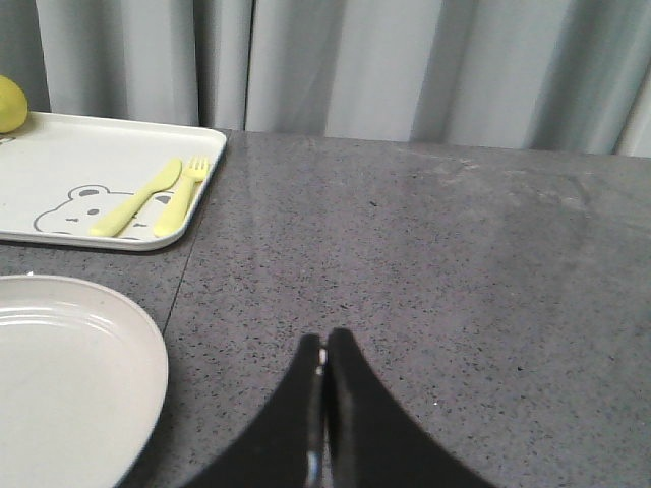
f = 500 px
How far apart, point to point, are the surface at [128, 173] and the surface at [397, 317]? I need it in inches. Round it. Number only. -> 13
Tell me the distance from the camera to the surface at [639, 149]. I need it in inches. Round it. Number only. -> 28
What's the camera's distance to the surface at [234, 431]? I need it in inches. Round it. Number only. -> 11
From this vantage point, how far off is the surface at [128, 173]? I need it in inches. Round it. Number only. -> 21
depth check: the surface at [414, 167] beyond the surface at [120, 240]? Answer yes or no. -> Yes
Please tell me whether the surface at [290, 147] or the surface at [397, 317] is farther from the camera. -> surface at [290, 147]
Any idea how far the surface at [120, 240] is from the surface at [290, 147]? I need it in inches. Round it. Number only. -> 11
